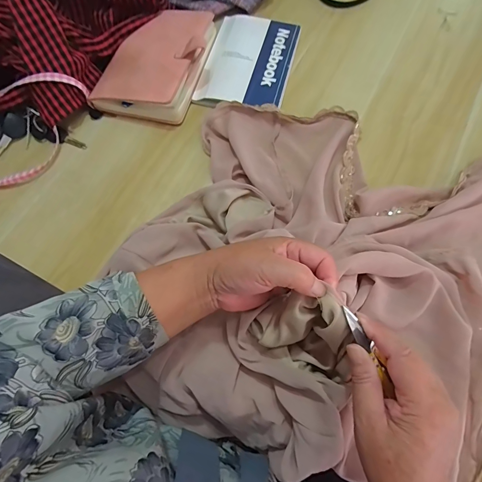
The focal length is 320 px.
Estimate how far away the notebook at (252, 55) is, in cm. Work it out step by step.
Endpoints: (257, 17), (235, 101)
Actual span: about 14.3 cm
Apparent span = sqrt((257 - 235)^2 + (101 - 17)^2) = 87 px
Depth = focal length * actual span / apparent span = 320 * 14.3 / 87 = 52.6 cm
